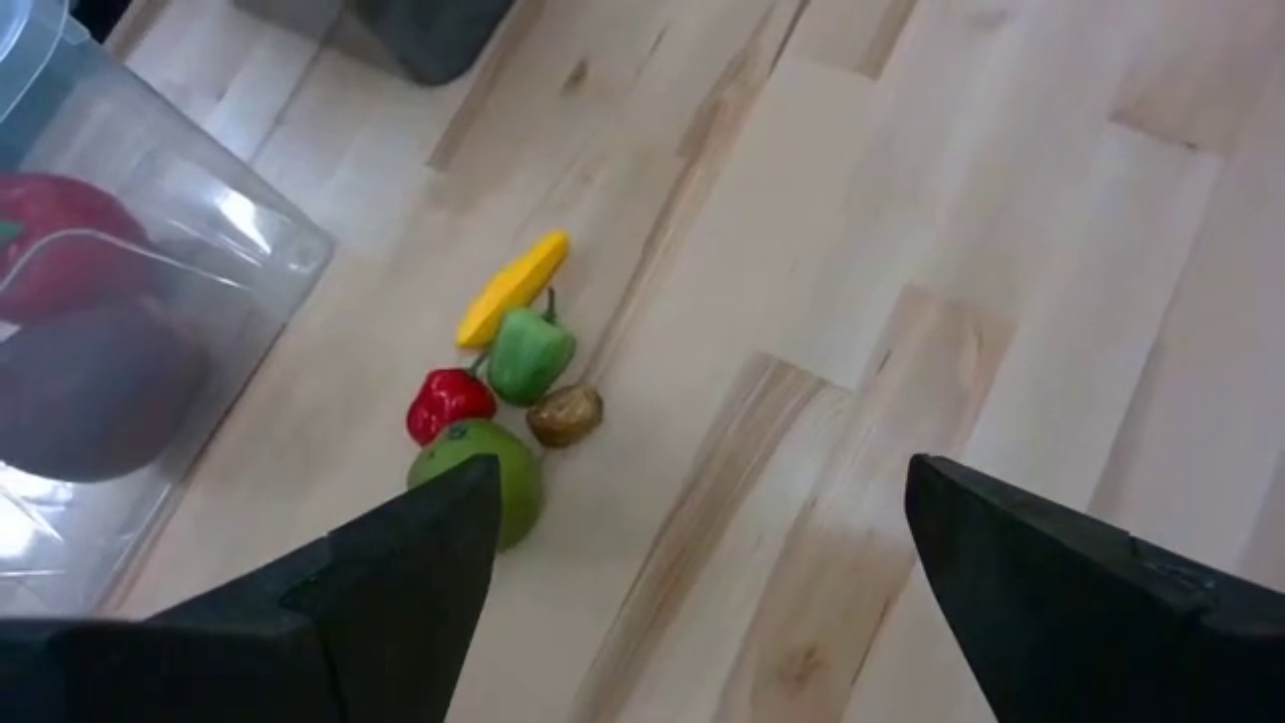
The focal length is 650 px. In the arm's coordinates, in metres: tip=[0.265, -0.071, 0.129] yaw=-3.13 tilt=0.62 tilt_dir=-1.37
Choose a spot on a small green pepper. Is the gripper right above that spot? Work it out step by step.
Small green pepper: pixel (527, 352)
Going straight down, the gripper lands at: (728, 512)
Error right in the picture ≈ -0.073 m
Error up in the picture ≈ 0.059 m
Picture right, in the arm's axes = (cos(yaw), sin(yaw)) = (cos(-3.13), sin(-3.13)) = (-1.000, -0.012)
Picture up, in the arm's axes = (-sin(yaw), cos(yaw)) = (0.012, -1.000)
Move = error right × picture right + error up × picture up = -0.073 × (-1.000, -0.012) + 0.059 × (0.012, -1.000) = (0.074, -0.058) m
Goal = tip + move = (0.265, -0.071) + (0.074, -0.058) = (0.339, -0.129) m
Distance to move = √(0.074² + (-0.058)²) = 0.094 m
Lined up (within 0.02 m)? 0.094 ≥ 0.02, so no
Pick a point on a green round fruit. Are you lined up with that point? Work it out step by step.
Green round fruit: pixel (519, 483)
Going straight down, the gripper lands at: (728, 512)
Error right in the picture ≈ -0.072 m
Error up in the picture ≈ 0.009 m
Picture right, in the arm's axes = (cos(yaw), sin(yaw)) = (cos(-3.13), sin(-3.13)) = (-1.000, -0.012)
Picture up, in the arm's axes = (-sin(yaw), cos(yaw)) = (0.012, -1.000)
Move = error right × picture right + error up × picture up = -0.072 × (-1.000, -0.012) + 0.009 × (0.012, -1.000) = (0.072, -0.008) m
Goal = tip + move = (0.265, -0.071) + (0.072, -0.008) = (0.337, -0.079) m
Distance to move = √(0.072² + (-0.008)²) = 0.072 m
Lined up (within 0.02 m)? 0.072 ≥ 0.02, so no
